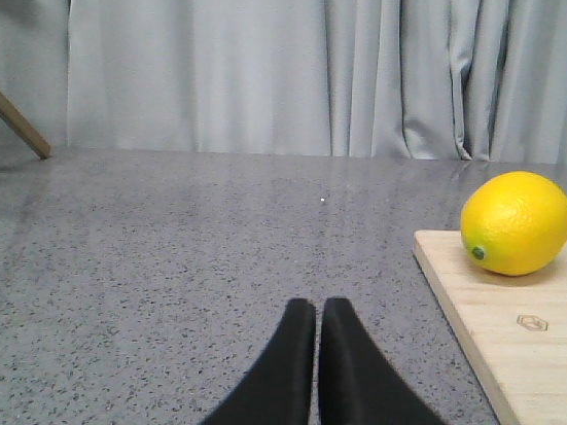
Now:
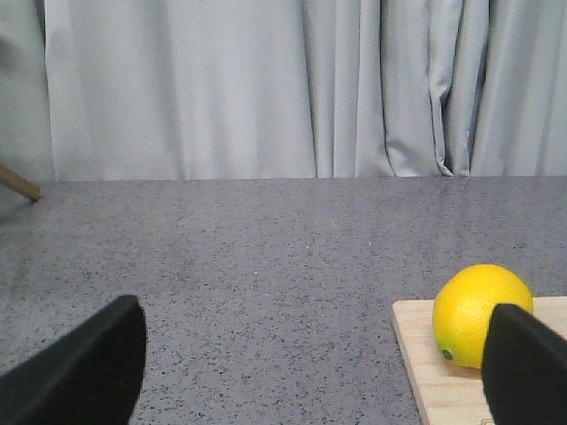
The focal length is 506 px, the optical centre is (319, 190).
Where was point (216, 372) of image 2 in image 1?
[224, 280]
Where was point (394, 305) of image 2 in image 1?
[416, 233]
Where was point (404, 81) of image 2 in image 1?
[424, 56]
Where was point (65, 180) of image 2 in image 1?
[76, 147]
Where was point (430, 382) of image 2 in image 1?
[459, 286]
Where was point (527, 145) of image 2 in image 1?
[548, 133]
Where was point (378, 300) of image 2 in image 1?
[397, 238]
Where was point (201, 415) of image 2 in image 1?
[206, 310]
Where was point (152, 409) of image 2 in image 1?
[153, 303]
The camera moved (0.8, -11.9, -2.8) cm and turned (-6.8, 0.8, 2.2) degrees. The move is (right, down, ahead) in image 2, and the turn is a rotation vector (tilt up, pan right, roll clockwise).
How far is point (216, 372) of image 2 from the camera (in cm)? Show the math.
Match in image 1: (224, 280)
Lens distortion: small
Without the rotation = (224, 280) rotated by (6.8, -0.8, -2.2) degrees = (220, 223)
Parallax in y = 223 - 372 = -149 px
Pixels from centre = 223 - 190 = 33 px
Depth = (focal length · move down - pixels from centre · move ahead) / parallax = (506 · (-11.9) - 33 · (-2.8)) / (-149) = (-6021.4 - (-92.4)) / (-149) = -5929 / (-149) = 39.8 cm
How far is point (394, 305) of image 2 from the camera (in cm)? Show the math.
Match in image 1: (416, 233)
Lens distortion: small
Without the rotation = (416, 233) rotated by (6.8, -0.8, -2.2) degrees = (409, 169)
Parallax in y = 169 - 305 = -136 px
Pixels from centre = 169 - 190 = -21 px
Depth = (focal length · move down - pixels from centre · move ahead) / parallax = (506 · (-11.9) - (-21) · (-2.8)) / (-136) = (-6021.4 - 58.8) / (-136) = -6080.2 / (-136) = 44.7 cm
